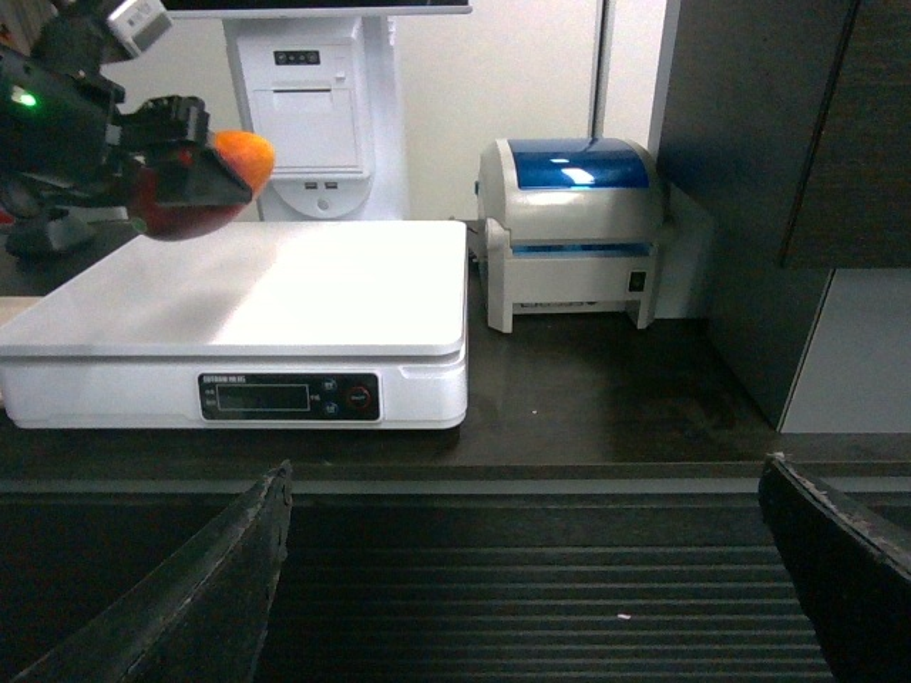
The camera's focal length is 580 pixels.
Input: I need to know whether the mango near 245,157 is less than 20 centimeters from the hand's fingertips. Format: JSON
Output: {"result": false}
